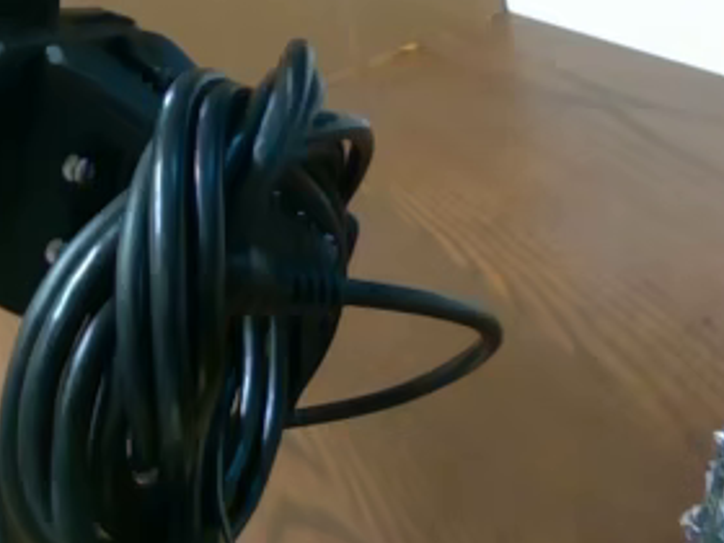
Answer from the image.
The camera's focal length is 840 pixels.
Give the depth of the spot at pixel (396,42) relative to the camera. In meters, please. It's roughly 1.089 meters from the lens.
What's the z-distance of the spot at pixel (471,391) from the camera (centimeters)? The spot at pixel (471,391) sits about 57.6 centimeters away.
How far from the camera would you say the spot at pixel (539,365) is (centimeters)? Around 58.3 centimeters.
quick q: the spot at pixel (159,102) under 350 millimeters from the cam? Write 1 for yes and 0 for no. 1
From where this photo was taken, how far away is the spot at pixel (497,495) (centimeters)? The depth is 50.4 centimeters.
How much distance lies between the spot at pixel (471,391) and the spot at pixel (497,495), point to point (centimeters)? I'd say 8.8 centimeters.
